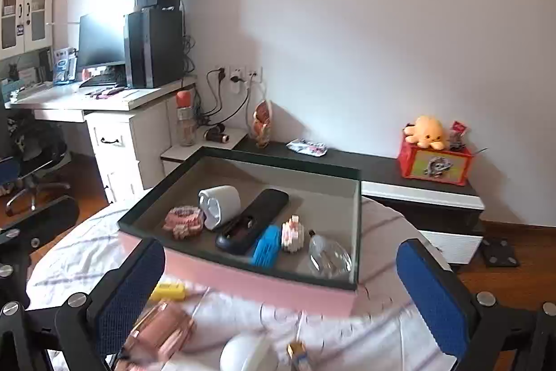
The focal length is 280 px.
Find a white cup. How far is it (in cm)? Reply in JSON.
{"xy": [219, 203], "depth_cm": 36.0}
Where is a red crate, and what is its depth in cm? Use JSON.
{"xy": [435, 164], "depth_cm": 109.9}
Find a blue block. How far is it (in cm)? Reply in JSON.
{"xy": [266, 245], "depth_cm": 33.1}
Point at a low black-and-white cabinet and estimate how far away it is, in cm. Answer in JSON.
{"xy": [419, 186], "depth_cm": 110.1}
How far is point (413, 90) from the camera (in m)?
1.196
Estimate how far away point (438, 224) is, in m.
1.048
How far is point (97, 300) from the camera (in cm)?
6.1
